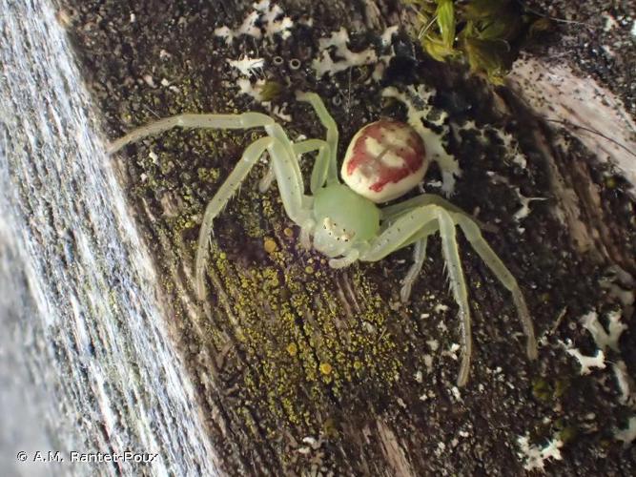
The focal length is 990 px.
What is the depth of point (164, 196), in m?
0.037
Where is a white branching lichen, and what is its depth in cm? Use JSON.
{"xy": [538, 452], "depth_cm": 3.6}
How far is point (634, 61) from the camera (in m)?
0.034
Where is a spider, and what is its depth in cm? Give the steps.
Position in the image: (352, 203)
Endpoints: (150, 123), (527, 310)
Span in pixels = √((527 - 150)² + (310 - 123)²) = 421 px
Physical span ≈ 1.6 cm
Distance from the camera = focal length × physical span / span in pixels = 990 × 1.6 / 421 = 3.8 cm
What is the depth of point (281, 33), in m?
0.038
